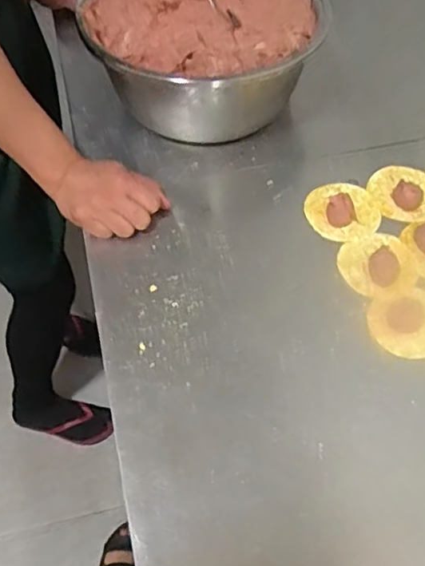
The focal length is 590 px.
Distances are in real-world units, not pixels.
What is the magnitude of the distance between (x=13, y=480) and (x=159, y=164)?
33.03 inches

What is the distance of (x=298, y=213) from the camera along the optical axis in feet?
2.180

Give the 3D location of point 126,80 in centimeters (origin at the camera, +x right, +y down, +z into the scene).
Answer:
(-9.3, -21.9, 65.3)

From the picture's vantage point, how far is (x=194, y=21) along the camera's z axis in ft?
2.275

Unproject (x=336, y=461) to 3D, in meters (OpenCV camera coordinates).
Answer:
(0.108, 0.155, 0.497)

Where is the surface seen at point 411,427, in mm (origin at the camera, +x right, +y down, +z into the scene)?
(177, 129, 511)

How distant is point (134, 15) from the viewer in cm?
69.8

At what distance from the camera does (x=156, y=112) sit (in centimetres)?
68.9

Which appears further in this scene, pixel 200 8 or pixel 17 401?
pixel 17 401

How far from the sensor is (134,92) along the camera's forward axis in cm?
66.7

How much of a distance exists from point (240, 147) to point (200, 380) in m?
0.314

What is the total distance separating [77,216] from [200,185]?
151mm

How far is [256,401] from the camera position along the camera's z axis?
0.535 meters

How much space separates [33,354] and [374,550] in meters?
0.898

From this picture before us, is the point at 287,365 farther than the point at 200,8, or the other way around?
the point at 200,8

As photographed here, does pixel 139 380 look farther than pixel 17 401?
No

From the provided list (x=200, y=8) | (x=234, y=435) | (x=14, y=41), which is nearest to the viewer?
(x=234, y=435)

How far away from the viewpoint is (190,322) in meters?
0.581

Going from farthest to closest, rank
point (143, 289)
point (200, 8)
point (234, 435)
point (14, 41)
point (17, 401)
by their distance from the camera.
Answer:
point (17, 401) > point (14, 41) > point (200, 8) > point (143, 289) > point (234, 435)

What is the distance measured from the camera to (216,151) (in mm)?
725

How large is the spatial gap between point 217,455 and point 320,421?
97 mm

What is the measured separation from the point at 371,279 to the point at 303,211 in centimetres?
11.4

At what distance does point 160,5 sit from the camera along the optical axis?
68.9 cm
